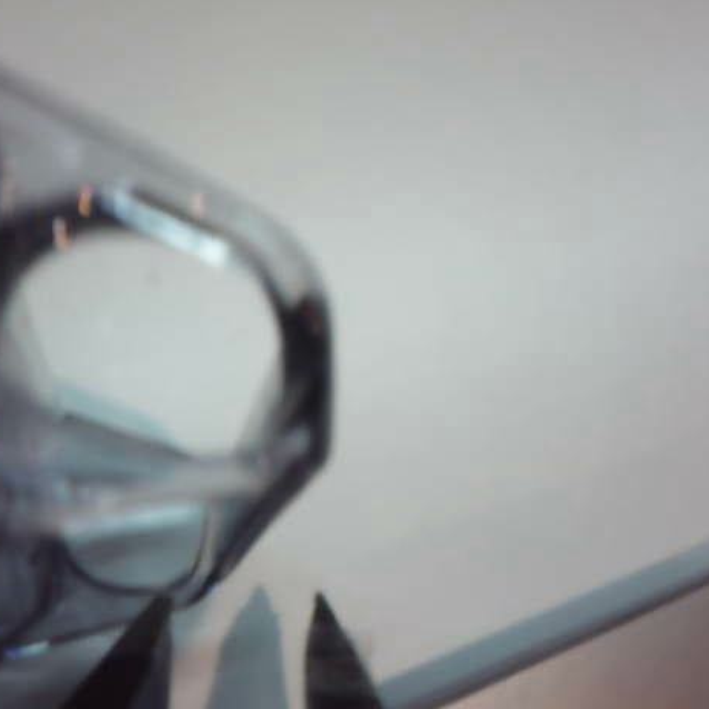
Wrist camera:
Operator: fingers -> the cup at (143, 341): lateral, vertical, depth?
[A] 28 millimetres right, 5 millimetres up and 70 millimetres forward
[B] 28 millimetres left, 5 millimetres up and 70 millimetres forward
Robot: [B]
